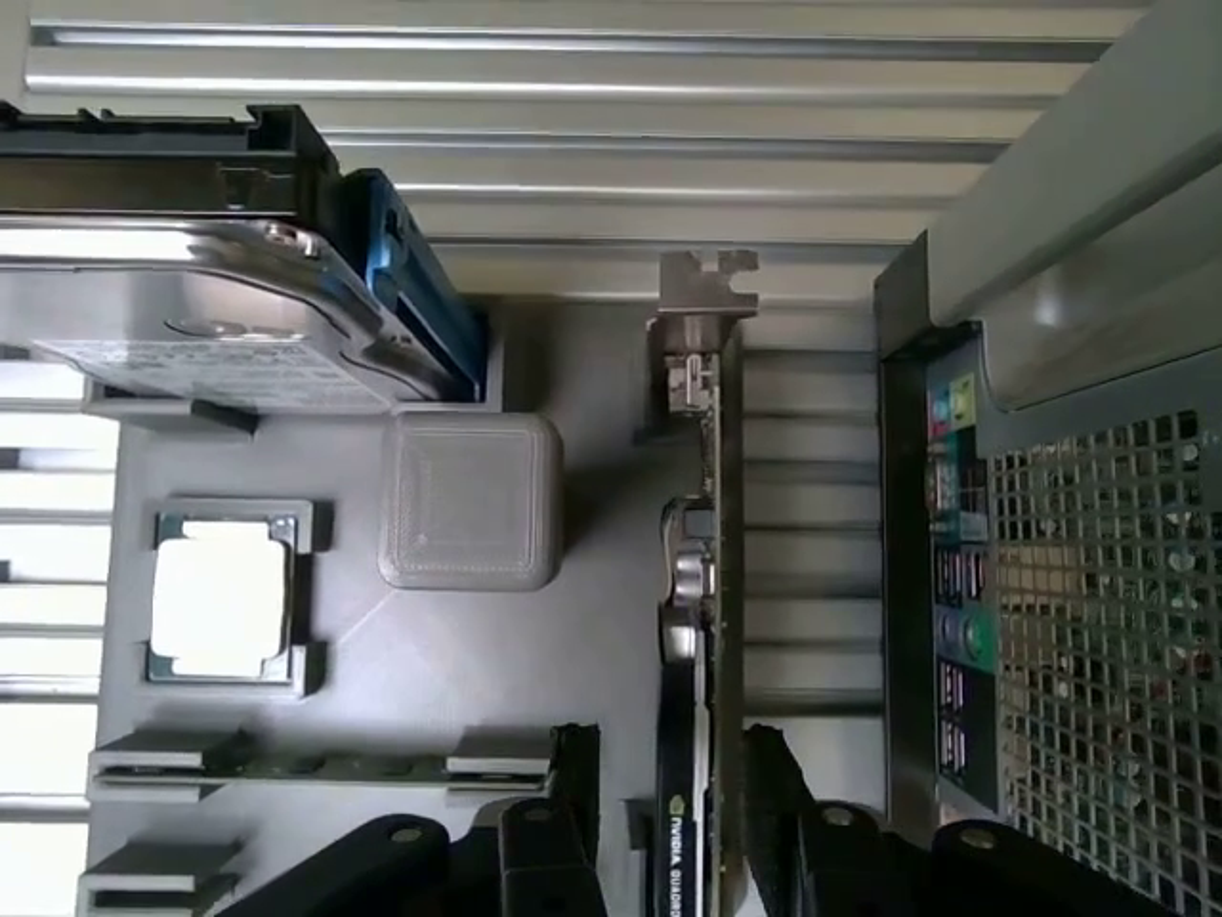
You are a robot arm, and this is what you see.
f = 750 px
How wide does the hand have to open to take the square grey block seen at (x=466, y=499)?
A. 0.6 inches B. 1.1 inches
B
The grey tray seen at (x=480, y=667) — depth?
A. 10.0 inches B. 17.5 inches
A
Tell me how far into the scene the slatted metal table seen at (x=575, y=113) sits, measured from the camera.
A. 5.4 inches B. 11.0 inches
B
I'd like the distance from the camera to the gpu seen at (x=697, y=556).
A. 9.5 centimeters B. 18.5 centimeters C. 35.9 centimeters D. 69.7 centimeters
B
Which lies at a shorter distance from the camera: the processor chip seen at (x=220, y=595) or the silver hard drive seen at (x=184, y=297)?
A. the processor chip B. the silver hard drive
B
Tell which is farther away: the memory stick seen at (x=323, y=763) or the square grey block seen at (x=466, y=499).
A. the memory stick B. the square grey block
A
